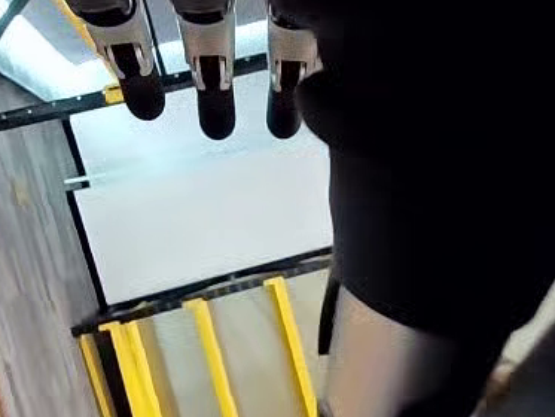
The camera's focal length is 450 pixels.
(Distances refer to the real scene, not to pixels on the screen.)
Calculate the distance from the point at (284,69) to the point at (445,359).
about 9.9 cm

20 cm — is the point at (284,69) closer than that to the camera? Answer yes or no.
yes

How far into the scene is the point at (438,364), counting from the camera?
about 6.8 cm

Say which is more distant from the camera: the point at (432,340) or the point at (121,49).
the point at (121,49)

Depth reading at the point at (399,316)?
about 6.6 cm

What distance is the point at (326,133) from the camera at?
about 6.2 cm

Is the point at (445,359) out past 5 cm from the camera? Answer yes or no.
yes

